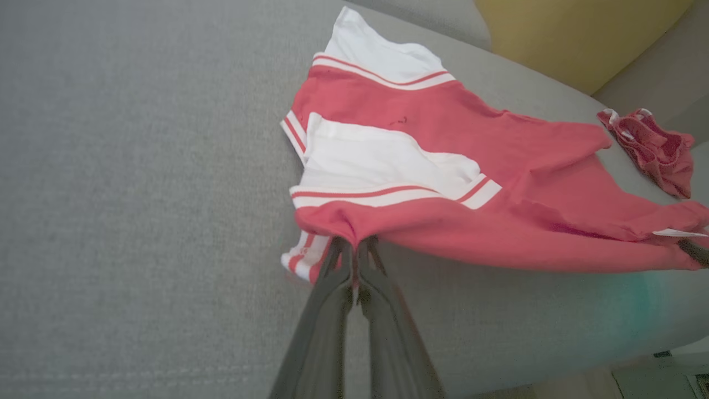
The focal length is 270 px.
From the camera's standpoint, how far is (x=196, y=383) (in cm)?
13.8

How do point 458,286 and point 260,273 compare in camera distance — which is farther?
point 458,286

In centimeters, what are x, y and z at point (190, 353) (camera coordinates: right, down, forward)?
(-8.8, 7.6, 14.2)

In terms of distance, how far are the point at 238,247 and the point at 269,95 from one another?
134 mm

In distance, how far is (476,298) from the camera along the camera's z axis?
0.708 ft

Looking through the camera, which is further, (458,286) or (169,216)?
(458,286)

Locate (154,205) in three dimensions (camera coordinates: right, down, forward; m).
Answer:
(-0.121, -0.003, 0.162)

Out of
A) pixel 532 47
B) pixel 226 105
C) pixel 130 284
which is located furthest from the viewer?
pixel 532 47

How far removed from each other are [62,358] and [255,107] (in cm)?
19.2

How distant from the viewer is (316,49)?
0.913 ft

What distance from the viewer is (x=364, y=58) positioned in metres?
0.29

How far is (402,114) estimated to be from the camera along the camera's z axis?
9.95 inches

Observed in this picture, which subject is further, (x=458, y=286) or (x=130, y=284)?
(x=458, y=286)

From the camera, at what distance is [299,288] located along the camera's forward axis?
0.568 feet

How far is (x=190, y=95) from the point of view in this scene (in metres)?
0.20

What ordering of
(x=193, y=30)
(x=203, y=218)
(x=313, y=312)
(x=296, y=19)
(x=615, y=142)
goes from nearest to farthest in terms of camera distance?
1. (x=313, y=312)
2. (x=203, y=218)
3. (x=193, y=30)
4. (x=296, y=19)
5. (x=615, y=142)

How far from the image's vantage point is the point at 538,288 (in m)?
0.24

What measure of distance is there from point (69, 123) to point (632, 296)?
53.6cm

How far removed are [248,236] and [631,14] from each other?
34.45 inches

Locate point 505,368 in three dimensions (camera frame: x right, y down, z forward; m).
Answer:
(0.120, 0.125, 0.210)

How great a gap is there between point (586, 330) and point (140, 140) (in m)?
0.41

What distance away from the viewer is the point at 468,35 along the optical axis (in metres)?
0.62

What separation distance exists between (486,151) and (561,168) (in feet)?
0.32
